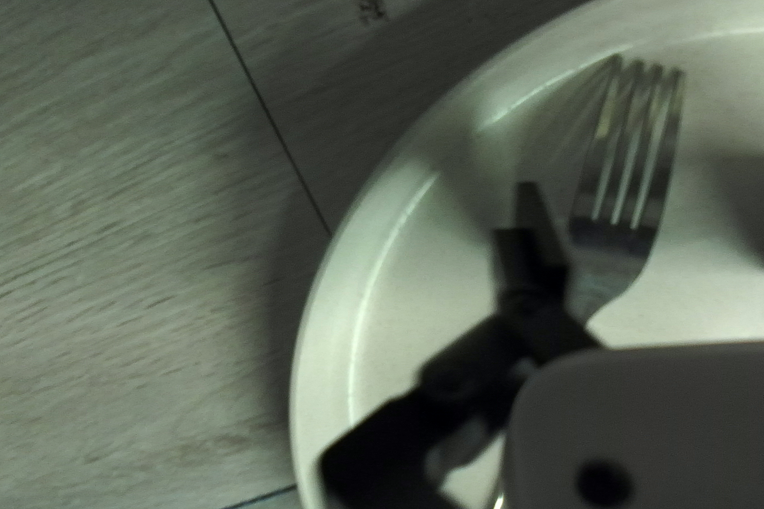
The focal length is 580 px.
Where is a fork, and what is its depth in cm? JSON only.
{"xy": [630, 157], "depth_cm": 14.9}
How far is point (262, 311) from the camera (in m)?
0.18
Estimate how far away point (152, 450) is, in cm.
19.7
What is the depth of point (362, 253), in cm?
15.8
